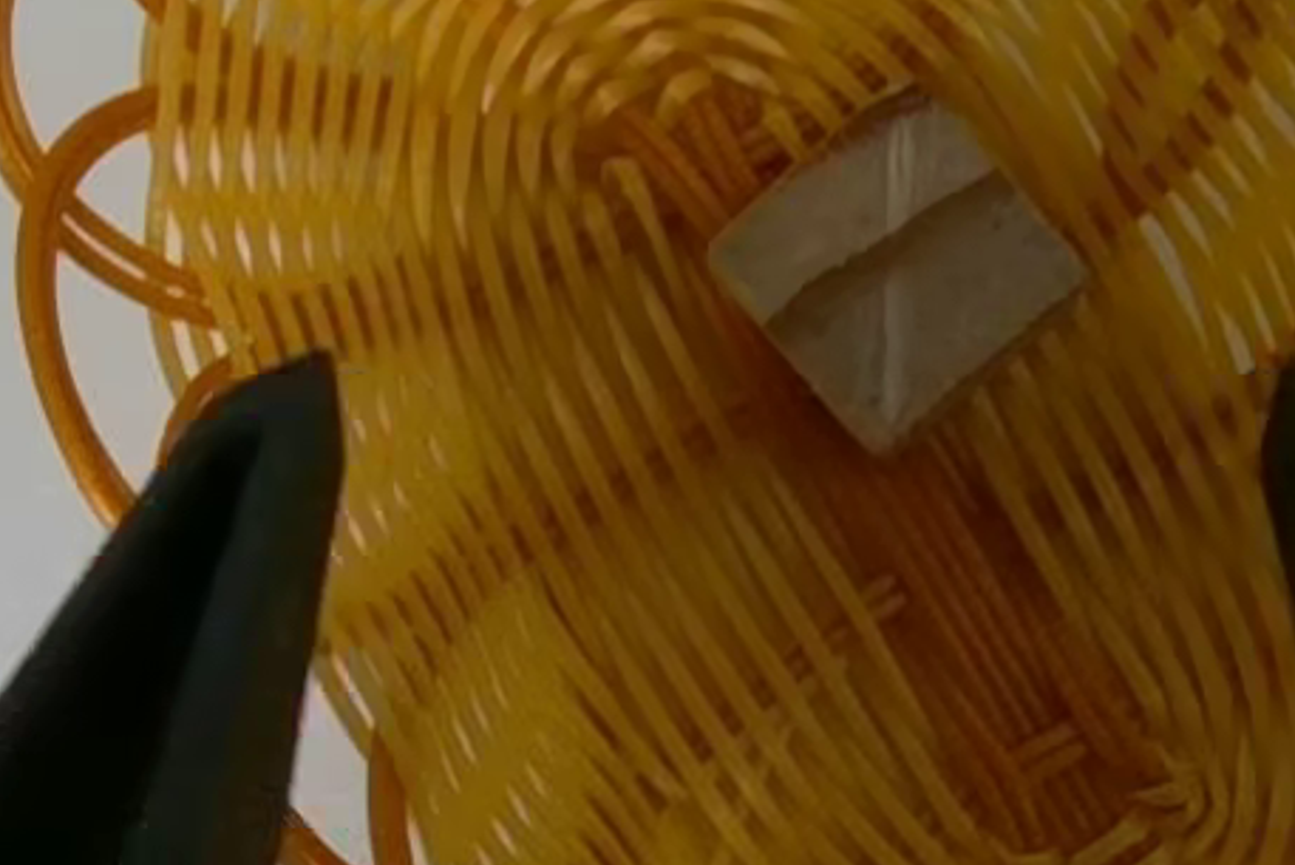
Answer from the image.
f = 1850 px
depth of the small tan cube - 17.8 cm.
the small tan cube span across - 2.7 cm.
